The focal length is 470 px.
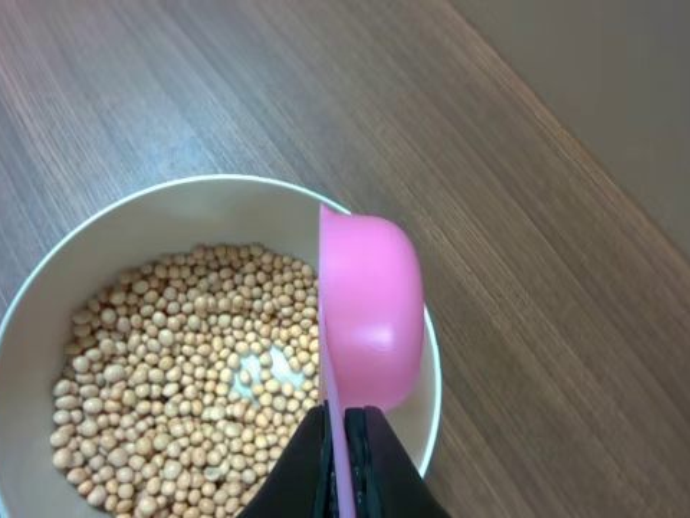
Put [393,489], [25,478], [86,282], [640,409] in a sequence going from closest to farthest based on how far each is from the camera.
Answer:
[393,489]
[25,478]
[86,282]
[640,409]

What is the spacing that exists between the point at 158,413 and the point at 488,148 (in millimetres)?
301

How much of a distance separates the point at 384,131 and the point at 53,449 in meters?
0.289

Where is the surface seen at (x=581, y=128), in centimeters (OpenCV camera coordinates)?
(19.7, -10.8, 38.5)

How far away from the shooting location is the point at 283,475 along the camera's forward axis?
6.5cm

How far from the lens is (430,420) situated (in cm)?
18.3

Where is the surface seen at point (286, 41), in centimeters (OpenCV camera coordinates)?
(-4.8, -17.9, 38.1)

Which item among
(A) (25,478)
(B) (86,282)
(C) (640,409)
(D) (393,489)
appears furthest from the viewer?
(C) (640,409)

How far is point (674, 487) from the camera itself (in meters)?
0.290

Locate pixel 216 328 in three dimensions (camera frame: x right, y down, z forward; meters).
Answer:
(-0.064, 0.035, 0.231)

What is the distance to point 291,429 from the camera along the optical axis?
0.713 feet

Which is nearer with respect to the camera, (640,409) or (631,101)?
(640,409)

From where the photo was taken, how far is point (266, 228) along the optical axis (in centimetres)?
23.3

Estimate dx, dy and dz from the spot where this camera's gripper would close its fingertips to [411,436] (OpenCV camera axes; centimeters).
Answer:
(2.7, 3.8, 9.5)

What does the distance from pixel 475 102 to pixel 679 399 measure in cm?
26.6

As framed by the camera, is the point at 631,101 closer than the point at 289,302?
No

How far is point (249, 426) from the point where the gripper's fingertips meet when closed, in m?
0.136

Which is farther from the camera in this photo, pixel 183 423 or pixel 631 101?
pixel 631 101

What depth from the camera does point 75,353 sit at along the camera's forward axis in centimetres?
19.9

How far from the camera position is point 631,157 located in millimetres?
363

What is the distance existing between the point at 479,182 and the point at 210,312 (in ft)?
0.750

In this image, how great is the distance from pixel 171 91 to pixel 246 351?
218 mm

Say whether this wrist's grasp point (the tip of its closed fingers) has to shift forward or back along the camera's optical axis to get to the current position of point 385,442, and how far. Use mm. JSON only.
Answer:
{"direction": "back", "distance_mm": 20}

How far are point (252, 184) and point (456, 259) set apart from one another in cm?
17.2

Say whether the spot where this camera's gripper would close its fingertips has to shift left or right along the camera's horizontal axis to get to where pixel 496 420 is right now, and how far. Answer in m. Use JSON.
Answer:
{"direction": "right", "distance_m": 0.094}

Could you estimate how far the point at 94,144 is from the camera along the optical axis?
0.315m

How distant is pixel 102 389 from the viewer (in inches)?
7.98
